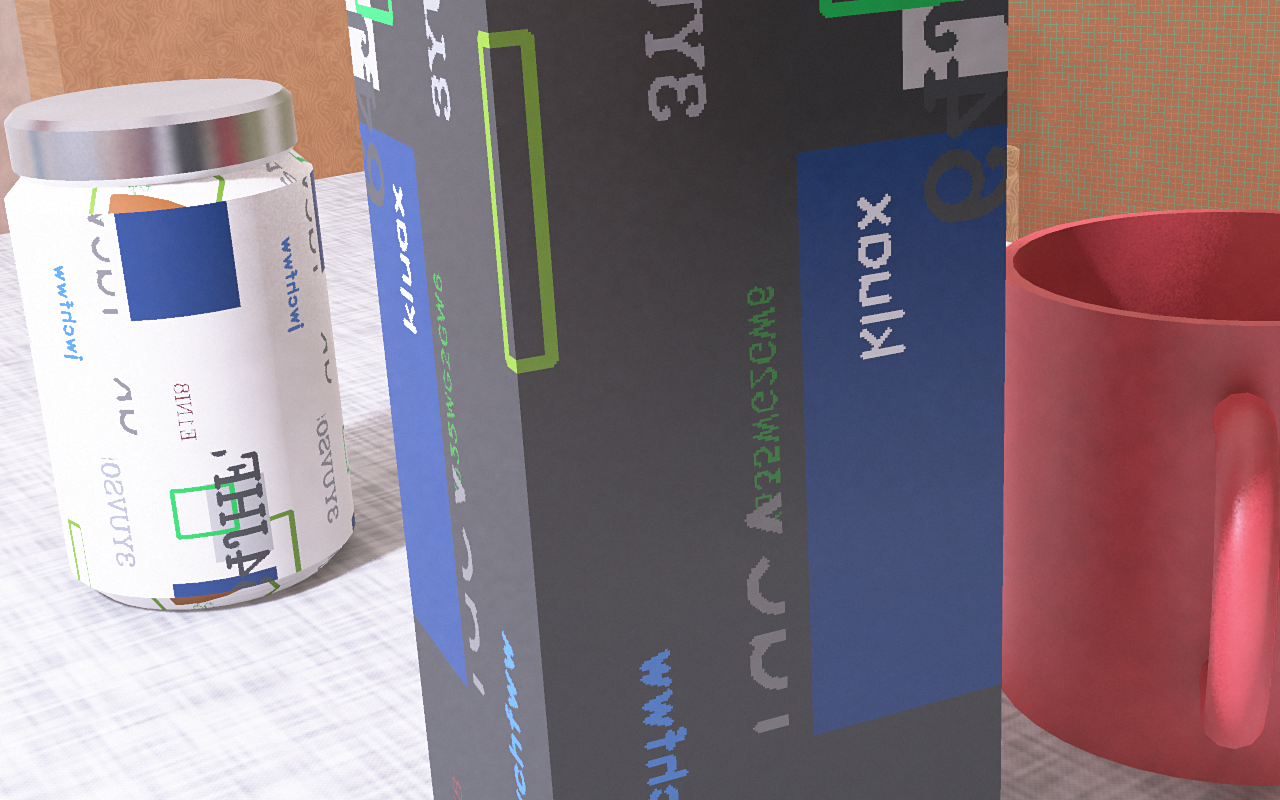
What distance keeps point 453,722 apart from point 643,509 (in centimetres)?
7.3

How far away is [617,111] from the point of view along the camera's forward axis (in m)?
0.208

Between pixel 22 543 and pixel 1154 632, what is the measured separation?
0.302m

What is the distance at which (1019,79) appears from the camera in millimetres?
3225

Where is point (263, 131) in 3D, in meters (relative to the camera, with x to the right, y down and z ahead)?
(-0.087, -0.062, 0.396)

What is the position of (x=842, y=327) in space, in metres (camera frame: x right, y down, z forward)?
(0.027, -0.010, 0.229)

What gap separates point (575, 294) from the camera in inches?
8.38

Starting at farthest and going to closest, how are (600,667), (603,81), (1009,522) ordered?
1. (1009,522)
2. (600,667)
3. (603,81)

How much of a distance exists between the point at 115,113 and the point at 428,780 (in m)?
0.168

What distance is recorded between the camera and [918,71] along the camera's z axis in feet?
0.733

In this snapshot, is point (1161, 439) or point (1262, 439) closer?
point (1262, 439)

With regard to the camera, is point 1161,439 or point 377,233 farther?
point 1161,439

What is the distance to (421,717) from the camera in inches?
14.15

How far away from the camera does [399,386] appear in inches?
10.74

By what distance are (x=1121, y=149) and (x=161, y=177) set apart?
2951 millimetres

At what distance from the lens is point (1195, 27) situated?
117.40 inches

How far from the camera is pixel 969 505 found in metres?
0.246
